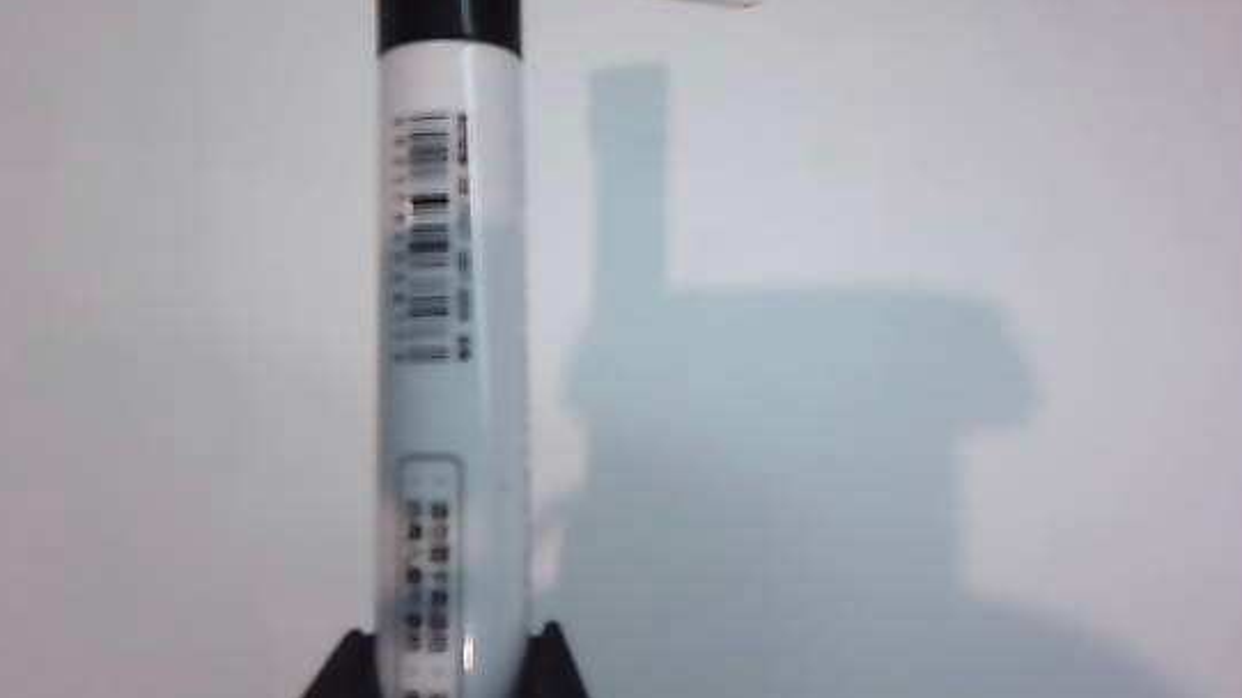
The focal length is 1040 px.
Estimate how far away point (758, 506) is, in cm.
19.3
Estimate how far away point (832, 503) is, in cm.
19.1
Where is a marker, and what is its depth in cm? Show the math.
Pixel: (448, 274)
Endpoints: (380, 280), (525, 278)
Span in pixels = √((525 - 380)² + (280 - 278)²) = 145 px
Real span ≈ 1.4 cm
Distance = focal length × real span / span in pixels = 1040 × 1.4 / 145 = 10.0 cm
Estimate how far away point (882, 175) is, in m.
0.212
